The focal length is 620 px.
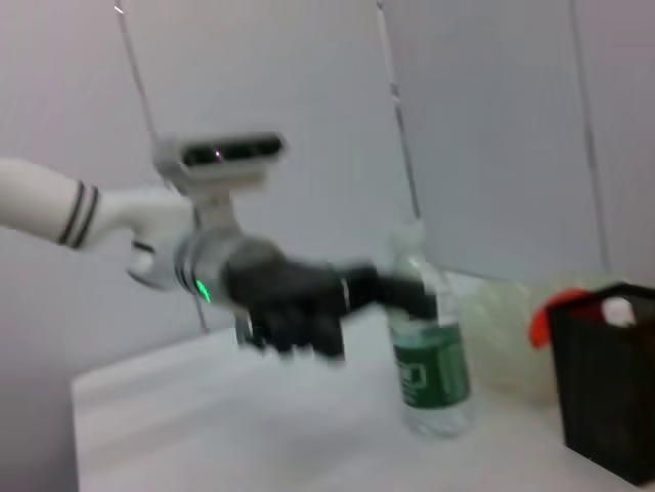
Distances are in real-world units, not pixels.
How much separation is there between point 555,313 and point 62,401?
72.5cm

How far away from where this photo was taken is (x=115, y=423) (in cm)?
69.5

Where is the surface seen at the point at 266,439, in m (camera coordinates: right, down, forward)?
(-0.064, 0.181, 0.587)

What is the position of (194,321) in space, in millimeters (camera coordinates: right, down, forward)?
(-214, 113, 955)

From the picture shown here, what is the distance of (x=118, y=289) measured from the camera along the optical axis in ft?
2.971

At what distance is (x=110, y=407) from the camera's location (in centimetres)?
74.3

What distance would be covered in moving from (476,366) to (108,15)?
0.668 m

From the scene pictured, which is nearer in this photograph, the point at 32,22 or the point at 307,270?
the point at 307,270

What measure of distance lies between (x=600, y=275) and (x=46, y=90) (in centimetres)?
73.8

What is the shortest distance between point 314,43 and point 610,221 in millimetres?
522

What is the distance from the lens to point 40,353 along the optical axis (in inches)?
34.44

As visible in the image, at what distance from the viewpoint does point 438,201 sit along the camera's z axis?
101.1 centimetres

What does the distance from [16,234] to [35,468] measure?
1.093ft

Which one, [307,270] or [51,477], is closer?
[307,270]

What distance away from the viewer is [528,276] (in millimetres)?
860

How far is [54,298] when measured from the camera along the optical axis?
87.4 cm

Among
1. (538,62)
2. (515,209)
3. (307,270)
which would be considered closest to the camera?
(307,270)

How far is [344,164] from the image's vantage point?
1016 mm

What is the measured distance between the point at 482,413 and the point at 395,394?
0.101m

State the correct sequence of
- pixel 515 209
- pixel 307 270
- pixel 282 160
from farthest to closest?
pixel 282 160, pixel 515 209, pixel 307 270

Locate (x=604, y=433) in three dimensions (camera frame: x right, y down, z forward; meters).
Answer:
(0.187, 0.128, 0.433)

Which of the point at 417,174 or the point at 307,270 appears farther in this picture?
the point at 417,174

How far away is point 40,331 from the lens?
87.2cm
